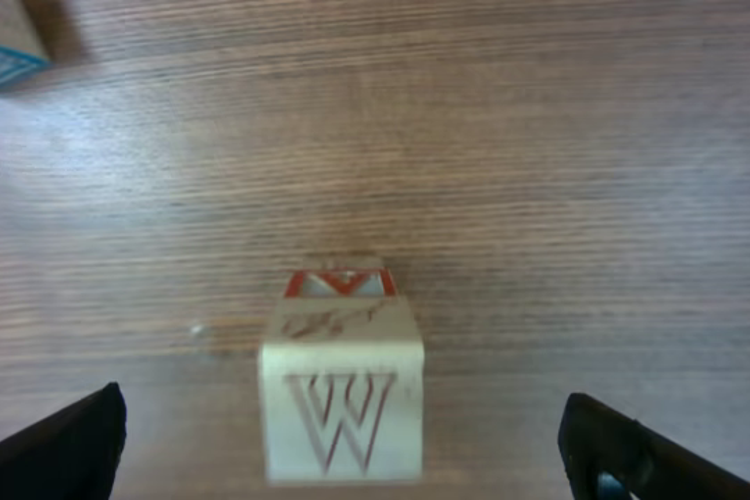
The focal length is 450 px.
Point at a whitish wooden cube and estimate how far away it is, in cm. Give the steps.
Position in the image: (342, 349)
Opposite edges: (260, 375), (421, 375)
Size in pixels = 421 - 260 = 161 px
Actual size ≈ 3.0 cm
Depth = focal length × actual size / size in pixels = 450 × 3.0 / 161 = 8.4 cm
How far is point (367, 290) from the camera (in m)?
0.114
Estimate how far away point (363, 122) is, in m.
0.161
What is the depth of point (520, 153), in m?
0.163
